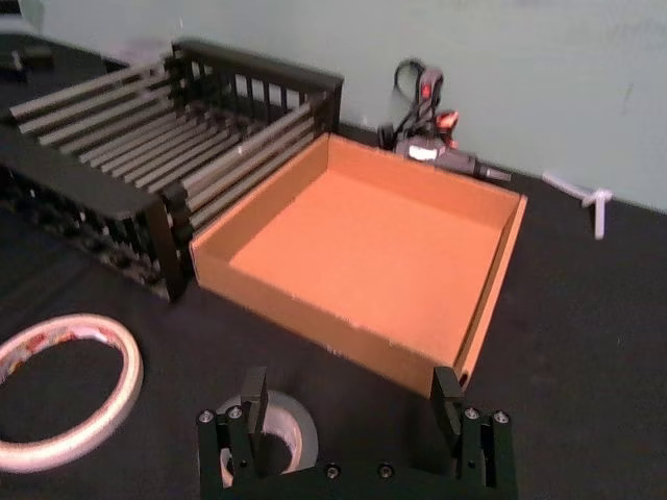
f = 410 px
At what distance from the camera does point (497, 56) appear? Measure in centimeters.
approximately 40.4 cm
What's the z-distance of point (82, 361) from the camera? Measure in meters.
approximately 0.258 m
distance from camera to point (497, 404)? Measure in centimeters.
approximately 25.3 cm
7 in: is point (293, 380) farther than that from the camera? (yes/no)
yes
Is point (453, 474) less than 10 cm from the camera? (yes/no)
no
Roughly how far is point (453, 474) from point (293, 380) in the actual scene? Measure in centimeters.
approximately 10.6 cm
